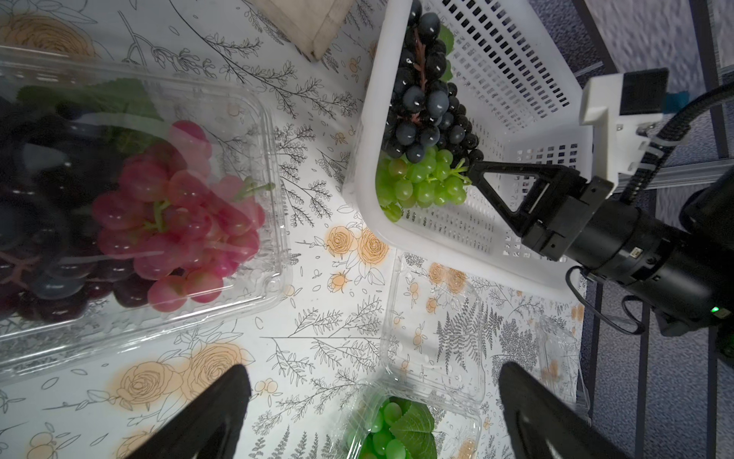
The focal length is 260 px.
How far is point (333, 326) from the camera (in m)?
0.255
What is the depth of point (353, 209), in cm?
26.7
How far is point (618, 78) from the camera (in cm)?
18.9
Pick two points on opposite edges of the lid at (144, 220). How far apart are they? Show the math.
True span ≈ 17.2 cm
Opposite edges: (144, 69), (144, 338)
Span in the image = 338 - 69 = 269 px
